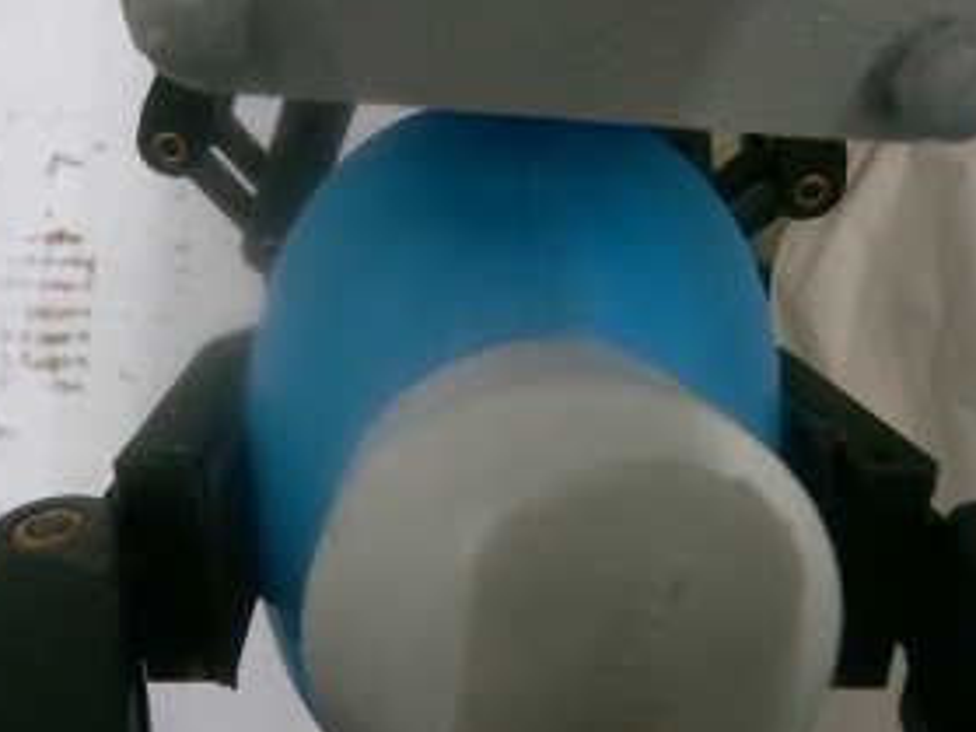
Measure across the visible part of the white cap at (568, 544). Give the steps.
Physical size ≈ 3.8 cm
Endpoints: (320, 544), (827, 544)
Size in the image = 827 − 320 = 507 px
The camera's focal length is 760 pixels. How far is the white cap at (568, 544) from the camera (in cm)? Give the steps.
Depth = focal length × physical size / size in the image = 760 × 3.8 / 507 = 5.7 cm
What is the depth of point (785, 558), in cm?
5.4
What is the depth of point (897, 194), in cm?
40.2
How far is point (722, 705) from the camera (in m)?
0.06
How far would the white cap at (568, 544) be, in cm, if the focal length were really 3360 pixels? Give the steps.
Depth = focal length × physical size / size in the image = 3360 × 3.8 / 507 = 25.2 cm
